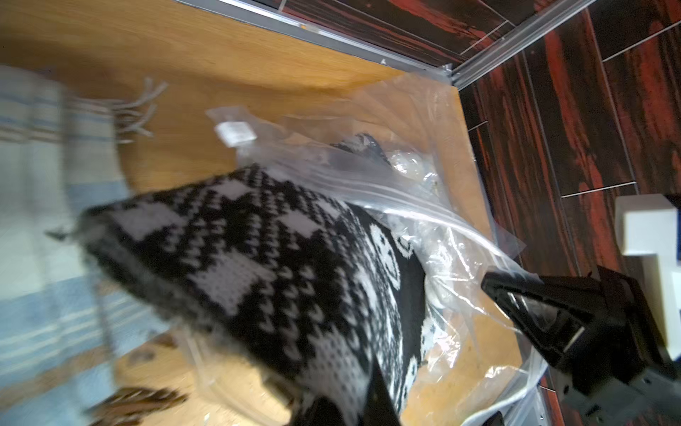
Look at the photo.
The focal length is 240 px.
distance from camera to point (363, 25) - 17.4 inches
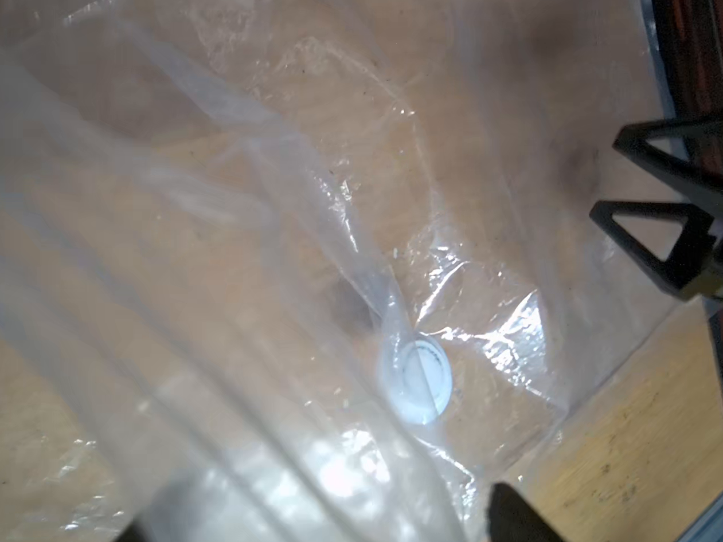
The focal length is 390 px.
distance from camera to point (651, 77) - 17.9 inches
